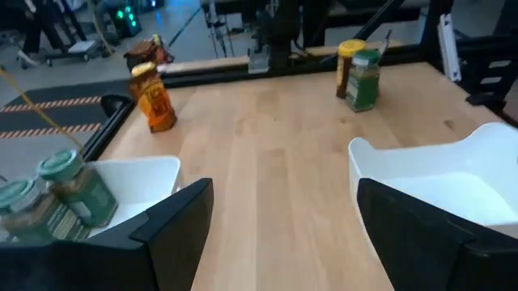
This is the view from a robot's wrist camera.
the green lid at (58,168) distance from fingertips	12.0 inches
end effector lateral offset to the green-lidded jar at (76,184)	9.1 inches to the left
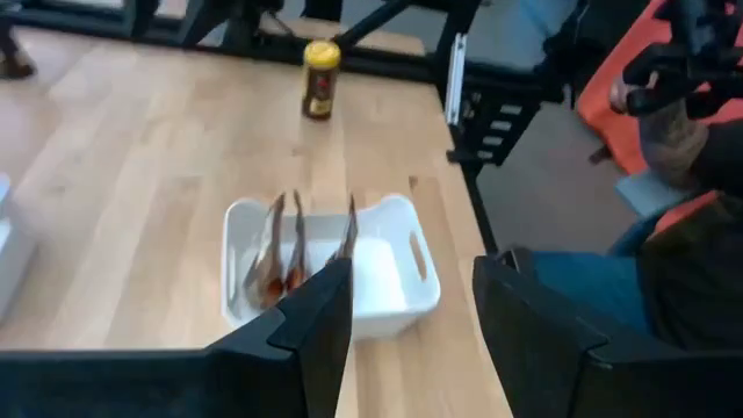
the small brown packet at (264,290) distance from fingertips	10.3 inches
